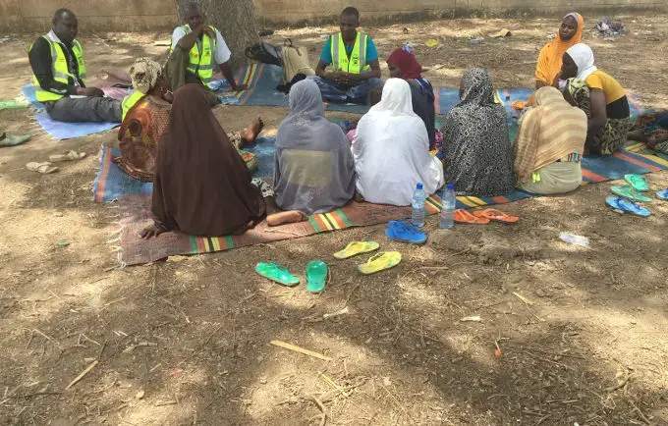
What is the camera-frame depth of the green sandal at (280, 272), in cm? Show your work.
Edge pixels: (255, 266), (299, 282)
Actual span across the view ≈ 33.7 cm
Apparent span = √((299 − 255)² + (282 − 266)²) = 47 px
Focal length ≈ 510 px
Distance = focal length × actual span ÷ apparent span = 510 × 33.7 ÷ 47 = 365.7 cm
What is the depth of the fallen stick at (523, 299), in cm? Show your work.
Edge pixels: (512, 292), (533, 305)
Actual span across the view ≈ 16.7 cm
Apparent span = √((533 − 512)² + (305 − 292)²) = 25 px
Distance = focal length × actual span ÷ apparent span = 510 × 16.7 ÷ 25 = 340.7 cm
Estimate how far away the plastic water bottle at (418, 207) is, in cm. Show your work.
Edge pixels: (419, 182), (417, 227)
Actual span across the view ≈ 37.5 cm
Apparent span = √((419 − 417)² + (227 − 182)²) = 45 px
Distance = focal length × actual span ÷ apparent span = 510 × 37.5 ÷ 45 = 425.0 cm
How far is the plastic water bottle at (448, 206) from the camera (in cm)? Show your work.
Edge pixels: (450, 183), (446, 228)
Actual span across the view ≈ 37.8 cm
Apparent span = √((450 − 446)² + (228 − 183)²) = 45 px
Distance = focal length × actual span ÷ apparent span = 510 × 37.8 ÷ 45 = 428.4 cm
